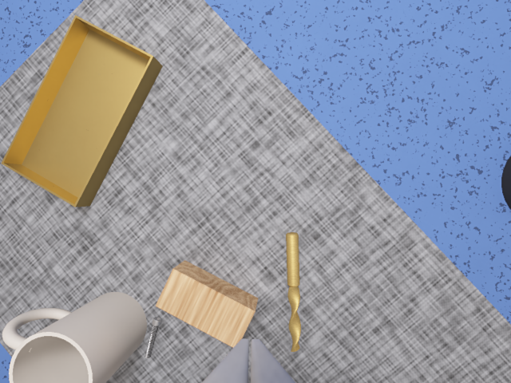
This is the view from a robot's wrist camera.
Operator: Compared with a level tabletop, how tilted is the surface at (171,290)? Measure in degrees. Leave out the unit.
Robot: 0
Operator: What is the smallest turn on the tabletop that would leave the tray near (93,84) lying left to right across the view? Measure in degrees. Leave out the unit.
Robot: 61
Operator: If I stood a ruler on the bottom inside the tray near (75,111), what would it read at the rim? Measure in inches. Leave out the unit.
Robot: 0.8
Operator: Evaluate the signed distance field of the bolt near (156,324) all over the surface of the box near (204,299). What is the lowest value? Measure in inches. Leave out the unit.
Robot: 1.0
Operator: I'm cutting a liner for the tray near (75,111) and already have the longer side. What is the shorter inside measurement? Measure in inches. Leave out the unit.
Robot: 3.5
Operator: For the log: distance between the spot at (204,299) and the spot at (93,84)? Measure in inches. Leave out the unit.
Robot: 10.0
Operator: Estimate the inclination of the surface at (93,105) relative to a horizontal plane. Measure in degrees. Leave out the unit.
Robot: 0
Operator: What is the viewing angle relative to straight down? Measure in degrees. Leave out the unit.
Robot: 5
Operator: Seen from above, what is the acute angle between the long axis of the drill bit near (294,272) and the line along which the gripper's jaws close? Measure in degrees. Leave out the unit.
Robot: 87
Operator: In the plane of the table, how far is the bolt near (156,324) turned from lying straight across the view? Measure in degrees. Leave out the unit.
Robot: 75
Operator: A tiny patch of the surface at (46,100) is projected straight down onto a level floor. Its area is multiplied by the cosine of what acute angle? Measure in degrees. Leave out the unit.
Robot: 90
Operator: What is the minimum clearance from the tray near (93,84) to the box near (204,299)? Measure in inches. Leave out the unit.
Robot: 4.7
